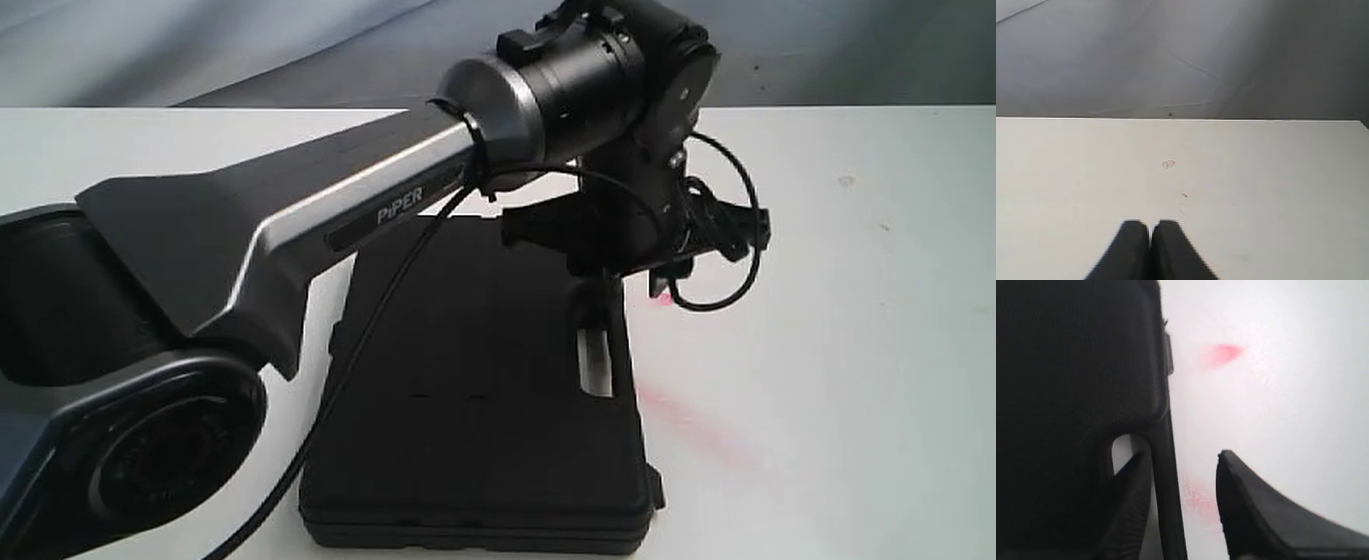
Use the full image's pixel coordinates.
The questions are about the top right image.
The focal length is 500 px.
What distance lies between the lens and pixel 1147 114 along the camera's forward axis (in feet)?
3.38

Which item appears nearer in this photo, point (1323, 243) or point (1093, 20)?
point (1323, 243)

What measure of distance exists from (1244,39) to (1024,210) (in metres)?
0.62

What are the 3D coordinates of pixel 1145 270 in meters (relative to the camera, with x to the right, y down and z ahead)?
(-0.007, 0.025, 0.095)

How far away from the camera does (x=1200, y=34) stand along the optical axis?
3.178 ft

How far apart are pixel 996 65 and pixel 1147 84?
296mm

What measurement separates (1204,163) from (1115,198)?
0.13 metres

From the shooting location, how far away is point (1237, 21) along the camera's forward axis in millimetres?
965

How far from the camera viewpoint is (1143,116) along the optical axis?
1.03 metres

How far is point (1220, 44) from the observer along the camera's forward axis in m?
0.98

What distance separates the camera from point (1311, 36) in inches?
39.04

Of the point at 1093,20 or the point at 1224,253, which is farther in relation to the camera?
the point at 1093,20

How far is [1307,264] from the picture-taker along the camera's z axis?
44.9 cm

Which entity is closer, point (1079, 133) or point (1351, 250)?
point (1351, 250)

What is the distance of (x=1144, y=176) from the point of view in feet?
1.86

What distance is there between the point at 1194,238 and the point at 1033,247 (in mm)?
148

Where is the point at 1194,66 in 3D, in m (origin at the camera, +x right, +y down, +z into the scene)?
(0.023, -0.146, 0.996)
